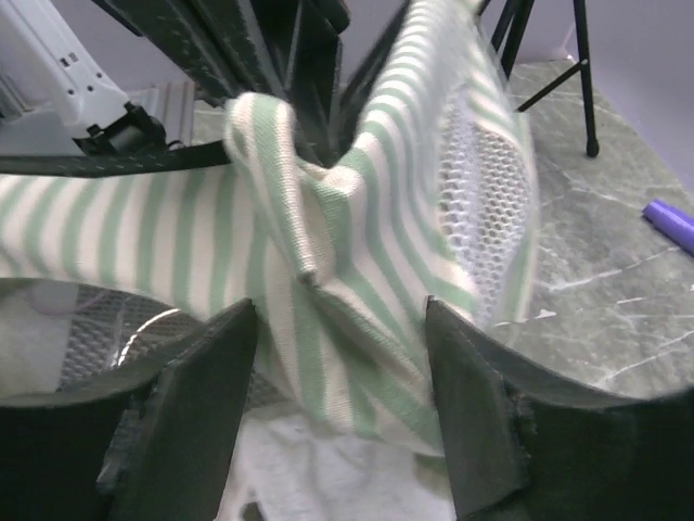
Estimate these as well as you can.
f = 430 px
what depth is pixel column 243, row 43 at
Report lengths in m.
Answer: ~0.130 m.
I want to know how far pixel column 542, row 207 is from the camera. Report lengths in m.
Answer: ~0.584 m.
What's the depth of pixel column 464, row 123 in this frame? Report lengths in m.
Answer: ~0.187 m.
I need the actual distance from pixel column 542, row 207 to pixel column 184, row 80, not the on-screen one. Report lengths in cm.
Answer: ~64.1 cm.
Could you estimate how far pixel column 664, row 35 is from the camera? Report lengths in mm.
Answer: ~620 mm.
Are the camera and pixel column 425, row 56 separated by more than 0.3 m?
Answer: No.
